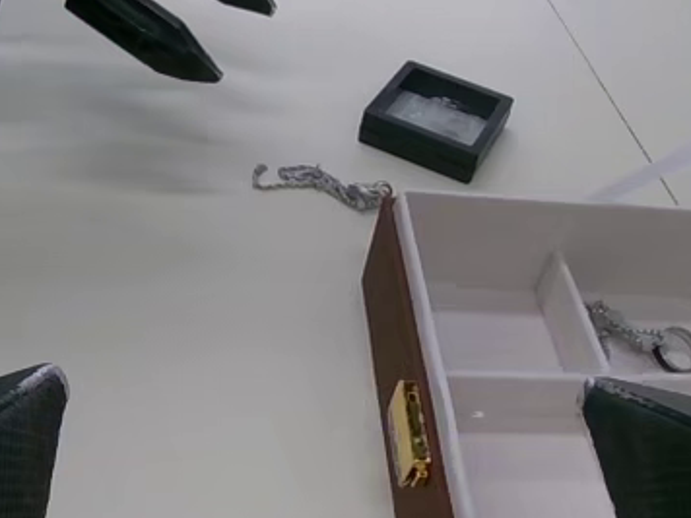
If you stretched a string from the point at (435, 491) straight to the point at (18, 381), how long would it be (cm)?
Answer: 18.4 cm.
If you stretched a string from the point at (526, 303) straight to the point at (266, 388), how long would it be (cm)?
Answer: 13.4 cm.
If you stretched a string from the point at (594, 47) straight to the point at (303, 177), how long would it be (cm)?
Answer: 28.0 cm.
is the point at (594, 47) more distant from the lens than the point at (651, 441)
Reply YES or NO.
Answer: YES.
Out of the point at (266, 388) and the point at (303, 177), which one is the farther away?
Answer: The point at (303, 177).
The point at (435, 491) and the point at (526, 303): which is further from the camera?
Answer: The point at (526, 303).
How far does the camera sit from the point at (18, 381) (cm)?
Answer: 8.6 cm.
